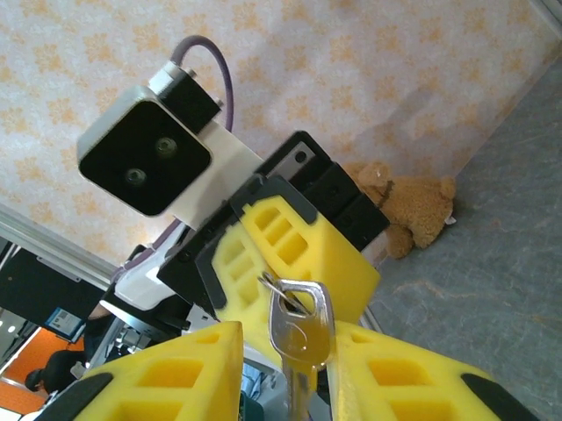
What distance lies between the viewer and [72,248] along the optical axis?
0.748 m

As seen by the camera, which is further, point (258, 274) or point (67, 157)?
point (67, 157)

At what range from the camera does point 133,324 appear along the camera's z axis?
45.1 cm

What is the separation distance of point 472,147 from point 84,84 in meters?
0.828

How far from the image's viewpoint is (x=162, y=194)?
150 mm

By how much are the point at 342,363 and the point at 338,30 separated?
71.8cm

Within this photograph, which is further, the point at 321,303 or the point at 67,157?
the point at 67,157

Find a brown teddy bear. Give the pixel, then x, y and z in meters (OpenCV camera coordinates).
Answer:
(413, 206), at (0.239, -0.002, 0.638)

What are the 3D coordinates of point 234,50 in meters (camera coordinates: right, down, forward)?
(-0.096, -0.305, 0.662)

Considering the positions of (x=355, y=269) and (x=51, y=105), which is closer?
(x=355, y=269)

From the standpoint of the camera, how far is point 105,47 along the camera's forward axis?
25.12 inches

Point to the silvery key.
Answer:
[305, 326]

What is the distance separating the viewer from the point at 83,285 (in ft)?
2.887

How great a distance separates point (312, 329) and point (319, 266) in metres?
0.023

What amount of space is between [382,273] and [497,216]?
25.6 centimetres

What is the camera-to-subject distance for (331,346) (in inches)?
3.32

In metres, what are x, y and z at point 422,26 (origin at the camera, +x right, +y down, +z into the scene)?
(0.279, -0.365, 0.686)

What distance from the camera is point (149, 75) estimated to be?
0.661 meters

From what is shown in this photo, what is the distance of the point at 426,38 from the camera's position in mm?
694
